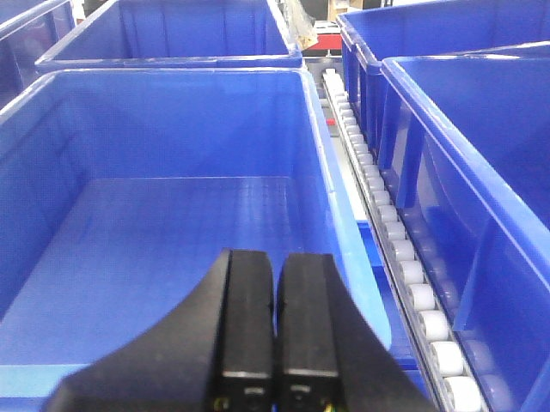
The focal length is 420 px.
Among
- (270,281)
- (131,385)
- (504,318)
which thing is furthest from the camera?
(504,318)

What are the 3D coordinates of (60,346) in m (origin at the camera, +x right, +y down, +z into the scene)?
(-0.184, 0.144, 0.385)

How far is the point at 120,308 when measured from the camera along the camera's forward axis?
0.419m

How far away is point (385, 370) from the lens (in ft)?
0.246

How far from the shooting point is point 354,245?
26.4cm

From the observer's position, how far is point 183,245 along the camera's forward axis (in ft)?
1.627

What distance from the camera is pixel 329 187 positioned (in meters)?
0.321

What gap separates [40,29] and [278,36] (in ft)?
1.672

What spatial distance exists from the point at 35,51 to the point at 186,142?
48.9cm

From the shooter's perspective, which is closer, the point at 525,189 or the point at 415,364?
the point at 415,364

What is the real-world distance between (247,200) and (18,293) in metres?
0.278

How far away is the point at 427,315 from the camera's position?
424mm

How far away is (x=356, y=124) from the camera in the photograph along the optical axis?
0.786m

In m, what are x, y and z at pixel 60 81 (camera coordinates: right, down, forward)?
(-0.250, -0.131, 0.524)

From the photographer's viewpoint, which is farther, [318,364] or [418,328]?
[418,328]

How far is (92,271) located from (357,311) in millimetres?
426

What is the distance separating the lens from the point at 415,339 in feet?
1.386

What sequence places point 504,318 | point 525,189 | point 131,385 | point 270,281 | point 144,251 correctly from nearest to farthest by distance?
point 131,385, point 270,281, point 504,318, point 144,251, point 525,189

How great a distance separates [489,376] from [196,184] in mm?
408

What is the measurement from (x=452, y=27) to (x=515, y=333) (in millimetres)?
675

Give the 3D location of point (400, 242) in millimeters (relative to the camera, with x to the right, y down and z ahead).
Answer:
(165, 67, 514)

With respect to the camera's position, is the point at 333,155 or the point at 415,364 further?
the point at 415,364

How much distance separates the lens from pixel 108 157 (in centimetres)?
58.8
